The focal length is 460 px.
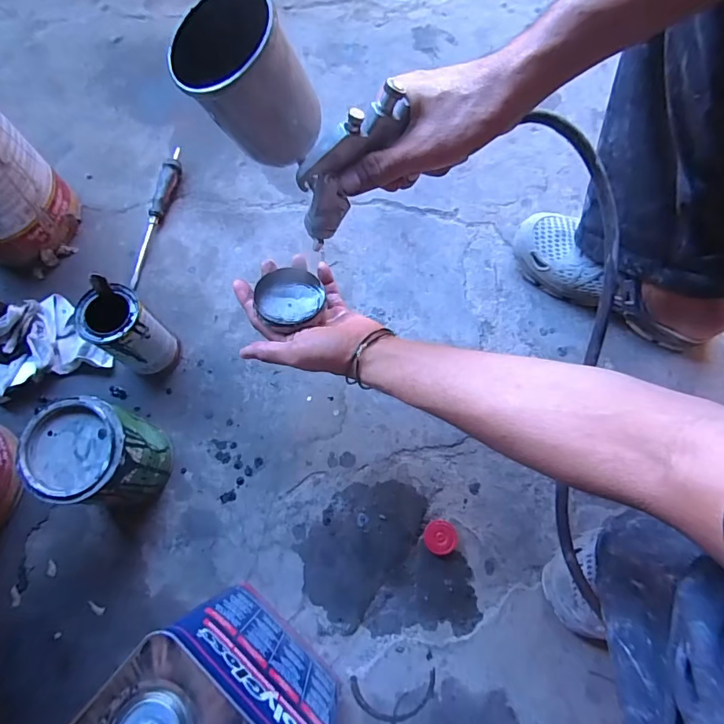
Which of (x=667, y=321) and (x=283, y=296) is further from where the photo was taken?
(x=667, y=321)

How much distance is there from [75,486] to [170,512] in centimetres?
13.4

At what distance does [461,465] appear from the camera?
0.580 metres

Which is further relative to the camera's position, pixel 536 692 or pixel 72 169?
pixel 72 169

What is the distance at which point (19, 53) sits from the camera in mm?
844

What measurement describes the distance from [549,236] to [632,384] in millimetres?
362

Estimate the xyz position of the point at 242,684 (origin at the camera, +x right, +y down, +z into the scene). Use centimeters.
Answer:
(-8.4, 22.5, 31.1)

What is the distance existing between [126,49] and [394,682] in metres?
1.080

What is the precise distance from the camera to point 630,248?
1.800 feet

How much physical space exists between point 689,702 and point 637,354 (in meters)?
0.499

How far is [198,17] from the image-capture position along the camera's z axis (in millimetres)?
320

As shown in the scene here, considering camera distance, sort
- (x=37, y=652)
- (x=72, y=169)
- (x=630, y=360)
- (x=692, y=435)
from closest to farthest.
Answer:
(x=692, y=435) → (x=37, y=652) → (x=630, y=360) → (x=72, y=169)

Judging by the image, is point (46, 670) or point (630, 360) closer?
point (46, 670)

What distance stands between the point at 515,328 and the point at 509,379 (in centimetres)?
30.4

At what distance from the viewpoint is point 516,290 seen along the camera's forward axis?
0.654 metres

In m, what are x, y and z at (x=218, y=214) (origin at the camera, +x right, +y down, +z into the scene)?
(-0.223, -0.226, 0.699)

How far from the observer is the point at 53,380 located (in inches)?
23.62

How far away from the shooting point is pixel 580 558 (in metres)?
0.520

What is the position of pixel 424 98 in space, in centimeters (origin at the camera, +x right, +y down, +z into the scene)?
(4.3, -18.6, 33.2)

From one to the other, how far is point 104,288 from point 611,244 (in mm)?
529

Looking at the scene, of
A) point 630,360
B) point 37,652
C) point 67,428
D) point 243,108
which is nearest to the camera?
point 243,108

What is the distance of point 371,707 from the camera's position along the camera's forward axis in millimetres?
497

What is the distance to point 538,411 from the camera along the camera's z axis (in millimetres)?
329
